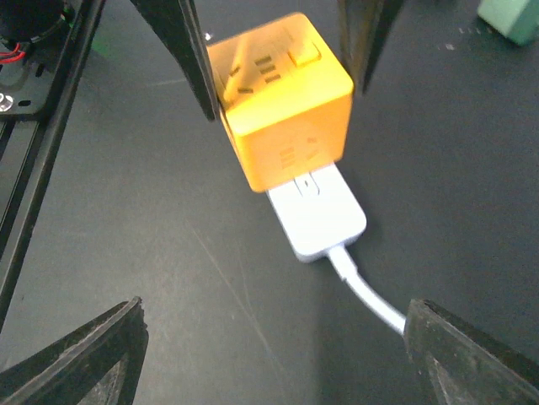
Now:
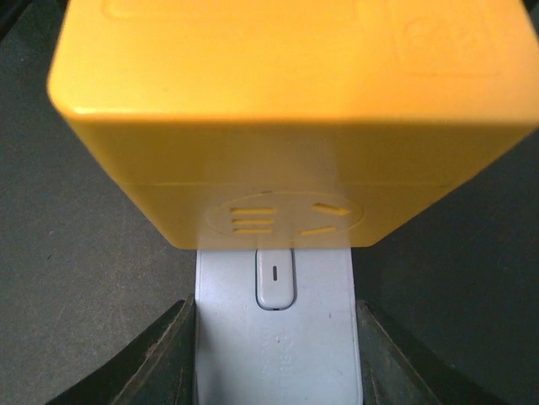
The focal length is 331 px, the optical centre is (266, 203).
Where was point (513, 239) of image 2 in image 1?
[386, 136]
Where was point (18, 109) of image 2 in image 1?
[97, 139]
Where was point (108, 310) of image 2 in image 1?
[180, 223]
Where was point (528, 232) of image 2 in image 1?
[394, 131]
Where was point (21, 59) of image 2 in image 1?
[88, 111]
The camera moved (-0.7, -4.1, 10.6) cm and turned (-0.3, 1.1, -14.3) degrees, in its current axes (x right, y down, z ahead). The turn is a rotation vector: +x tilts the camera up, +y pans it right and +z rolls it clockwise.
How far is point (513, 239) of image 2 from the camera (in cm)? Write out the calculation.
In image 1: (386, 136)
Lens distortion: small
With the camera's turn undone = (386, 136) rotated by (0.3, -1.1, 14.3) degrees = (392, 165)
Shift in x = 392 - 513 = -121 px
Pixels from centre = 392 - 266 = 126 px
Depth = (focal length * move right - pixels from centre * move ahead) / shift = (331 * (-0.7) - 126 * 10.6) / (-121) = (-231.7 - 1335.6) / (-121) = -1567.3 / (-121) = 13.0 cm
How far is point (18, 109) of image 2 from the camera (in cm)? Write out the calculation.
In image 1: (97, 139)
Lens distortion: small
With the camera's turn undone = (97, 139) rotated by (0.3, -1.1, 14.3) degrees = (110, 96)
Shift in x = 110 - 18 = 92 px
Pixels from centre = 110 - 266 = -156 px
Depth = (focal length * move right - pixels from centre * move ahead) / shift = (331 * (-0.7) - (-156) * 10.6) / 92 = (-231.7 - (-1653.6)) / 92 = 1421.9 / 92 = 15.5 cm
